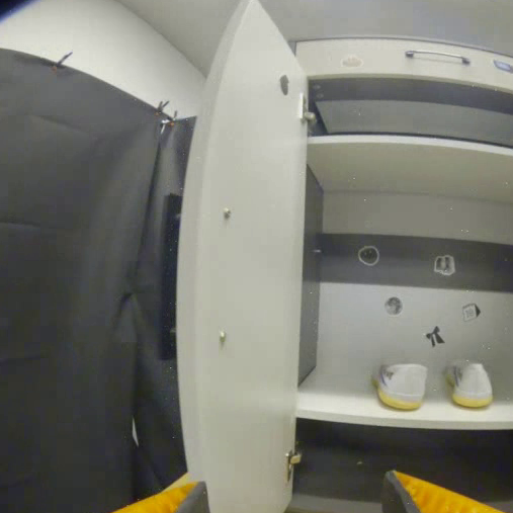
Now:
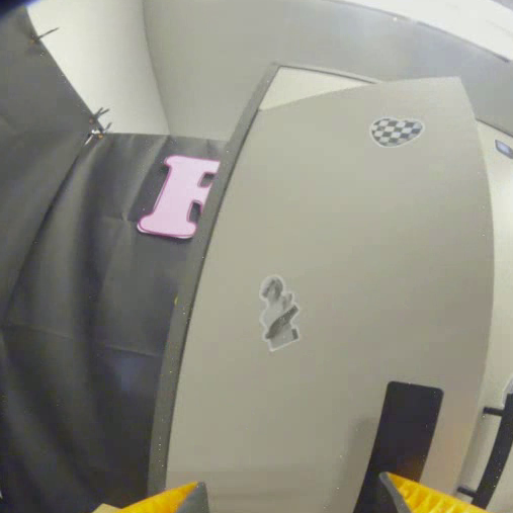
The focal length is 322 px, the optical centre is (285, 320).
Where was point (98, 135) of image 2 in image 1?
[169, 123]
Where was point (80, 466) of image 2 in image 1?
hidden
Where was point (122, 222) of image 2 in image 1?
hidden
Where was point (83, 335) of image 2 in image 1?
hidden
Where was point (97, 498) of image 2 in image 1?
hidden
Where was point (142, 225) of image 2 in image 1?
hidden
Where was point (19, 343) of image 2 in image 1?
[149, 301]
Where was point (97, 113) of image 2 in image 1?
[160, 106]
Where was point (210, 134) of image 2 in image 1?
hidden
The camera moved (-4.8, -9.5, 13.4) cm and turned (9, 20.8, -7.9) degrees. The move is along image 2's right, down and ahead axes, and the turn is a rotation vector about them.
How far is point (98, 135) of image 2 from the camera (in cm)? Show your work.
In image 1: (169, 123)
Lens distortion: too large to triangulate
Estimated depth ≈ 86.2 cm
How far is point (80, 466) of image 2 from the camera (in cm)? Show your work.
In image 1: hidden, so can't triangulate
Estimated depth ≈ 75.4 cm
